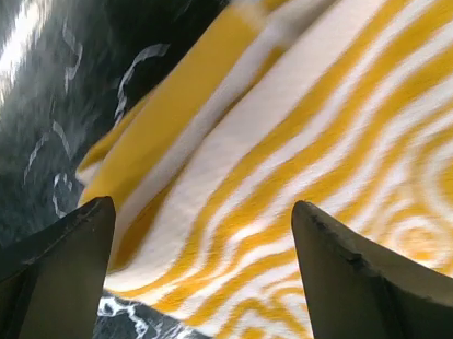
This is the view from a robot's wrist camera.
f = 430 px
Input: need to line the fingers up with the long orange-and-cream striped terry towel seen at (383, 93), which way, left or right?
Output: Right, I think.
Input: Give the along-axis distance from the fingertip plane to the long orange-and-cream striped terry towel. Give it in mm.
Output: Looks like 48 mm.
